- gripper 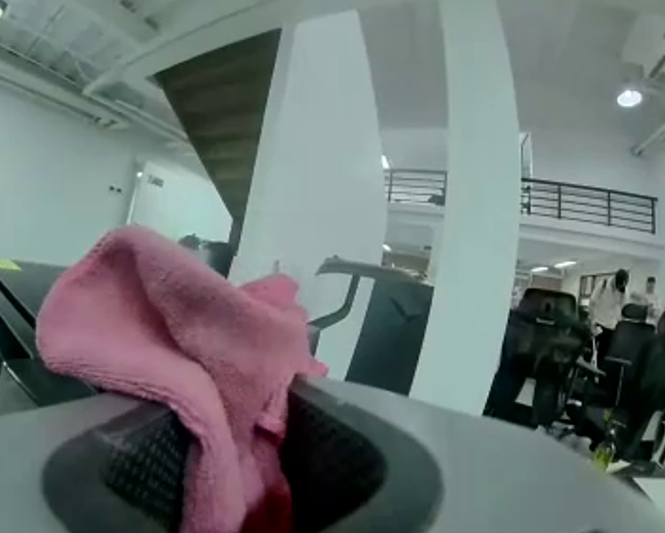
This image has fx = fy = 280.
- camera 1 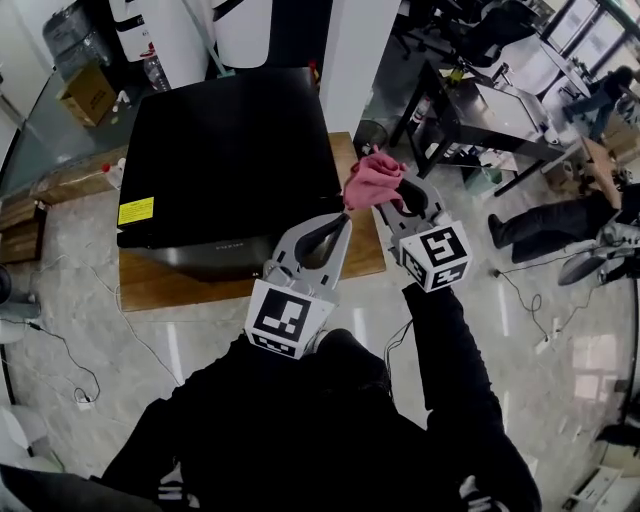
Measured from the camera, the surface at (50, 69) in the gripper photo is 1.60 meters away.
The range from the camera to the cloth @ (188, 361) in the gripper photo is 0.09 meters.
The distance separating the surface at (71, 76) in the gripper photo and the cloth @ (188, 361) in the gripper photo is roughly 3.80 meters.
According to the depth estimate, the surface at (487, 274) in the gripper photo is 0.83 meters from the camera.
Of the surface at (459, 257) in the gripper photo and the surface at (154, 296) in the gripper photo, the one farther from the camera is the surface at (459, 257) in the gripper photo.
